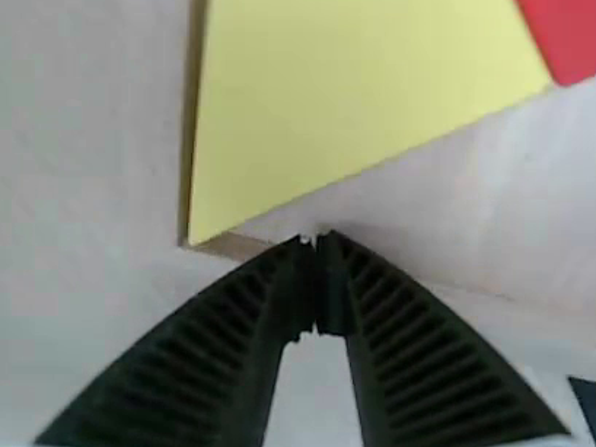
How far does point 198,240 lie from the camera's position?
135mm

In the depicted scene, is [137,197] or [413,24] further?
[137,197]

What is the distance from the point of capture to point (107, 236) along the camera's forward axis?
0.449 feet

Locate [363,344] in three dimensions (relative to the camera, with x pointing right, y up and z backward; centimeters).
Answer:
(1.0, -1.8, -10.0)

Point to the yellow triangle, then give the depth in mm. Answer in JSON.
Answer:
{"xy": [334, 45], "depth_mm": 100}

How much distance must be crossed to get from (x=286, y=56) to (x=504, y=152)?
0.039m

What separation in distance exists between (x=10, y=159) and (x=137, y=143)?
2.5cm

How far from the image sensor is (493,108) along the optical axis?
3.98 inches

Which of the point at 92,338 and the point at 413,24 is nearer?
the point at 413,24

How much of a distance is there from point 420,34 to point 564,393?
9.2 cm

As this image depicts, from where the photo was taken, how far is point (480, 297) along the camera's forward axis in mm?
130

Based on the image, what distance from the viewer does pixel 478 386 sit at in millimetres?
91

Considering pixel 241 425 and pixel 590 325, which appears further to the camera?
pixel 590 325

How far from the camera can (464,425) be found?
8.5cm

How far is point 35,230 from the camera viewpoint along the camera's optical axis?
139mm

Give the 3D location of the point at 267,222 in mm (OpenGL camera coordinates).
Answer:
(-6, 0, -129)

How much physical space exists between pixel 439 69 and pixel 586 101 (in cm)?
2.3

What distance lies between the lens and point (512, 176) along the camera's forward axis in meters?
0.109
